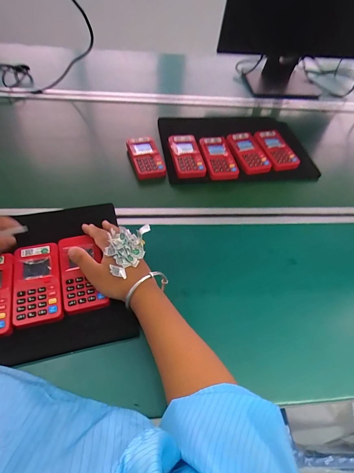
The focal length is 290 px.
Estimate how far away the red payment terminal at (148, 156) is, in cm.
62.5
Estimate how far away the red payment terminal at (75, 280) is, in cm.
42.2
